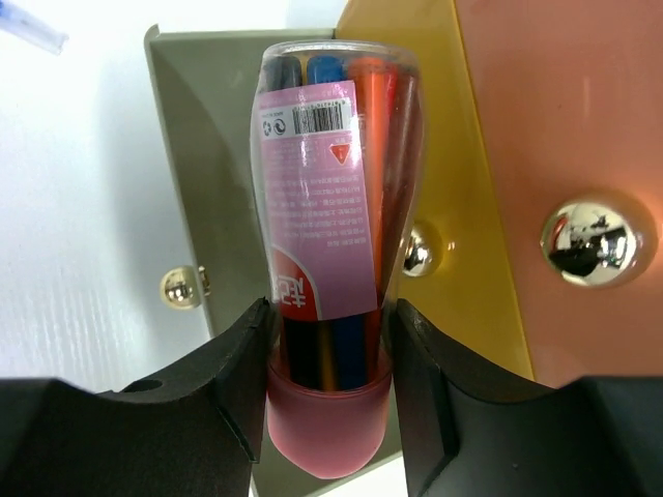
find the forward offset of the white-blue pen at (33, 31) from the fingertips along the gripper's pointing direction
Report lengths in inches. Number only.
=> 6.6
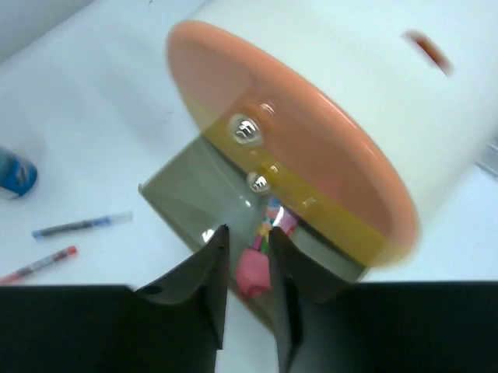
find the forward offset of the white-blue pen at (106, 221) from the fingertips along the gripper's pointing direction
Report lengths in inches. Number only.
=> 6.2
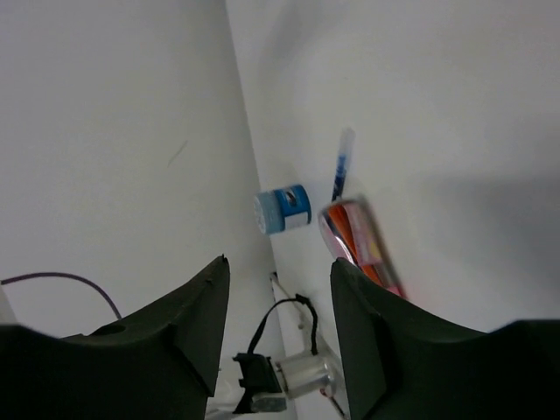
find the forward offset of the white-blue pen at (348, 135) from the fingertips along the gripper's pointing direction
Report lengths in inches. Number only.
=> 8.0
